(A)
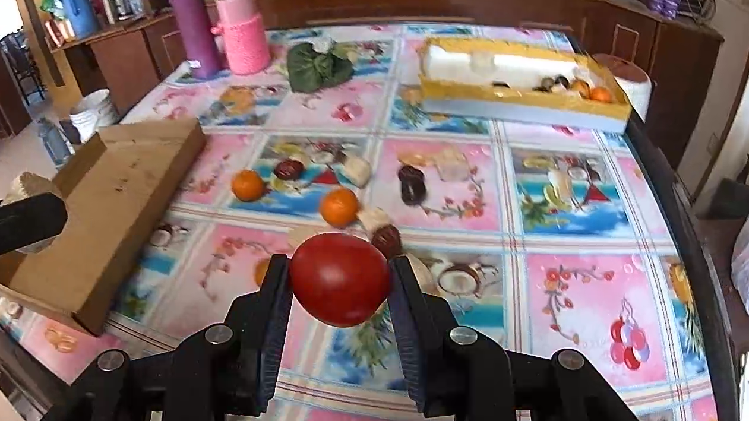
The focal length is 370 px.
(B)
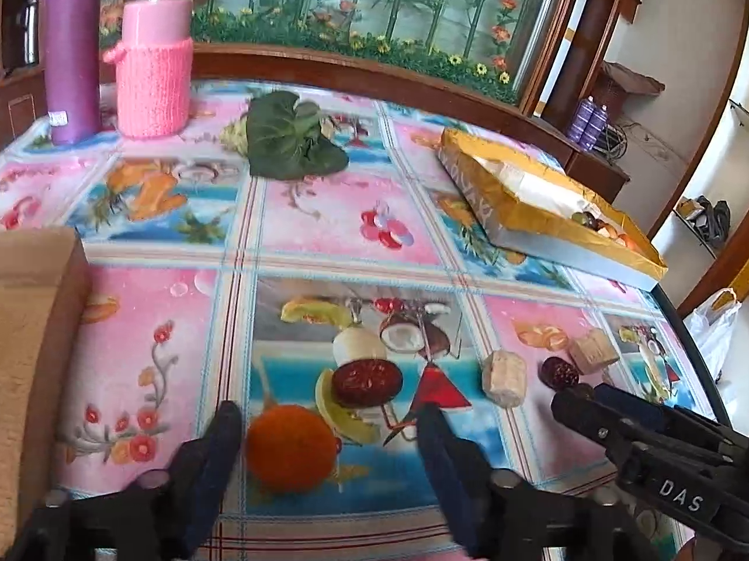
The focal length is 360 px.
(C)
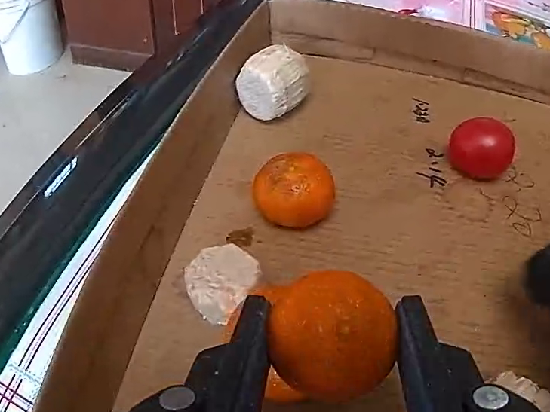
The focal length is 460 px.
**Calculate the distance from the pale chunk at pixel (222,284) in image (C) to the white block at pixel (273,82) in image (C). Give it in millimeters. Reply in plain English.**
My estimate is 110 millimetres.

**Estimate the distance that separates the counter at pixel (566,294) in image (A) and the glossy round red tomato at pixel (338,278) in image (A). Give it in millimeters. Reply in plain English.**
241 millimetres

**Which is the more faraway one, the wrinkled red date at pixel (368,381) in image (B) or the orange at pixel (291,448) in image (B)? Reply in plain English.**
The wrinkled red date is more distant.

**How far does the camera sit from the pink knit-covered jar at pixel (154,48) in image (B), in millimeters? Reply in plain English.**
Roughly 228 millimetres.

